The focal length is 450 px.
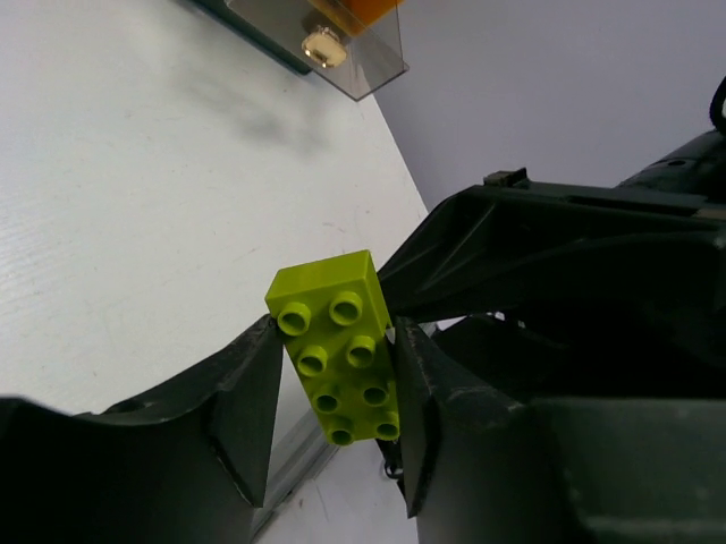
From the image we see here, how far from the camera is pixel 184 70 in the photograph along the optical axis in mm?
406

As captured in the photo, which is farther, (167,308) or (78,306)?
(167,308)

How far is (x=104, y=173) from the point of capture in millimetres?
329

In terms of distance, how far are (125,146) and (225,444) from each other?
1.089 feet

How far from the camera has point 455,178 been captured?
2.329 feet

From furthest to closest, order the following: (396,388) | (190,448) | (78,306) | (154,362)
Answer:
(154,362) → (78,306) → (396,388) → (190,448)

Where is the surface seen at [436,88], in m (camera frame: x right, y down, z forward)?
(0.123, -0.282, 0.666)

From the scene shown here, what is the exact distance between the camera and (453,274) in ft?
0.514

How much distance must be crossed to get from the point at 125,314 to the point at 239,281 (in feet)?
0.343

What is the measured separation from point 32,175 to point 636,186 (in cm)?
34.6

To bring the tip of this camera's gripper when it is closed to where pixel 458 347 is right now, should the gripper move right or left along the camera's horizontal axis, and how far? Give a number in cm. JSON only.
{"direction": "right", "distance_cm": 4.9}

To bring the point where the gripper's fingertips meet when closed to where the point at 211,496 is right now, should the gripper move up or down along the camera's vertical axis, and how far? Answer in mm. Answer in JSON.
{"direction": "down", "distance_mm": 22}

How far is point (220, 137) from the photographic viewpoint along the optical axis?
1.378 feet

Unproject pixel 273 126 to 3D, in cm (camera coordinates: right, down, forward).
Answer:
(-8.7, -16.2, 48.0)

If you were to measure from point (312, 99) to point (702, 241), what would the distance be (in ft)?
1.640

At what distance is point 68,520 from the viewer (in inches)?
1.76

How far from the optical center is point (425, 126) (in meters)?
0.697

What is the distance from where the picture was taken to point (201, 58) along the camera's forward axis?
426mm

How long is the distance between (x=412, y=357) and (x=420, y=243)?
0.084 m

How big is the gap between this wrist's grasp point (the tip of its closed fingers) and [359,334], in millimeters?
14

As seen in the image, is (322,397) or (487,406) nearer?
(487,406)

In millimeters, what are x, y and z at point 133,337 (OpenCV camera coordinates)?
(-157, 43, 315)

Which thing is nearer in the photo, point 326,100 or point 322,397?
point 322,397

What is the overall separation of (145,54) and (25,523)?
1.408ft

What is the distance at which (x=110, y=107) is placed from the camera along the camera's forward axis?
34.5cm

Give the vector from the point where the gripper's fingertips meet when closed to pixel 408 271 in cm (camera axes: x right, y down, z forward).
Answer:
(2.6, -1.9, 2.1)

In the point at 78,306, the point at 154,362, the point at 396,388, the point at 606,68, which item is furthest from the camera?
the point at 606,68
